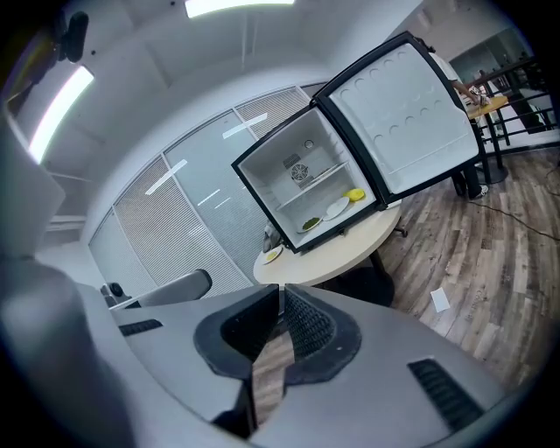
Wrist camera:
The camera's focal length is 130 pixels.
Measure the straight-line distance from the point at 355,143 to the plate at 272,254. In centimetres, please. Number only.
68.8
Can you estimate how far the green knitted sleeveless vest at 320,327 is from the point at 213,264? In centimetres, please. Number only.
not visible
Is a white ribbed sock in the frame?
no
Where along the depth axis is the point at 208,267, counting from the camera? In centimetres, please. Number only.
147.3
